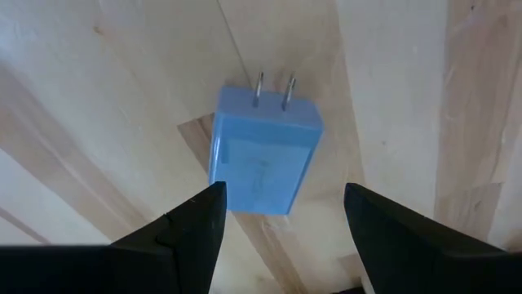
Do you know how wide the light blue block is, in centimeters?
4.3

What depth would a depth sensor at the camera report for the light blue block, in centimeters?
10.8

